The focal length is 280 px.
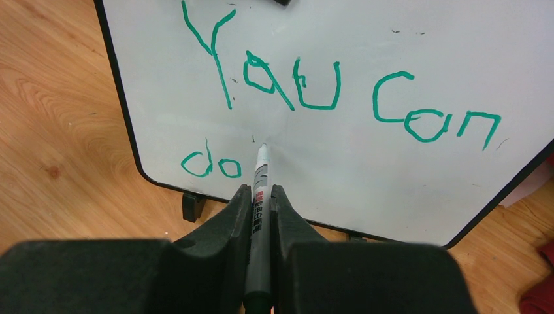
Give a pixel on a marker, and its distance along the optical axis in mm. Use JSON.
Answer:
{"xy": [260, 171], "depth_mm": 161}

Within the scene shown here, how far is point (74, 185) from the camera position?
0.967ft

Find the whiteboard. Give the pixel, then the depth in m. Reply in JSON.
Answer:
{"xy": [392, 170], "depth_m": 0.215}

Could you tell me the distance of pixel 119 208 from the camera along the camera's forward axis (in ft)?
0.947

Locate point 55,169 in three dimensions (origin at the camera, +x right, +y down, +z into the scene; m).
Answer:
(-0.238, 0.015, 0.300)

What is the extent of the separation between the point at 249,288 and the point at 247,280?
1.1 centimetres

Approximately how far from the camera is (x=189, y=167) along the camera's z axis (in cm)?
25.6

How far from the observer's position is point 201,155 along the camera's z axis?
9.55 inches

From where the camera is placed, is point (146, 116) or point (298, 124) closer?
point (298, 124)

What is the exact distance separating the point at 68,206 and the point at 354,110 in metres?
0.297

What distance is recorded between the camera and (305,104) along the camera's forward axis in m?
0.193

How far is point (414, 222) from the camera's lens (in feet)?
0.811

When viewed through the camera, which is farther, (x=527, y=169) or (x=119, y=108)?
(x=119, y=108)

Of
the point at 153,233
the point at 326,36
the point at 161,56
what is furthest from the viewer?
the point at 153,233

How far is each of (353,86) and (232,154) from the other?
111 mm

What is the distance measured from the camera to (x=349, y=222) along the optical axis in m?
0.262

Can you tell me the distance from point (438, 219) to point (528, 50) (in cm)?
14.4

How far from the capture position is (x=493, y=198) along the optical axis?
215 millimetres

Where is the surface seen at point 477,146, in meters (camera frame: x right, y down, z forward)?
(0.140, -0.006, 0.190)
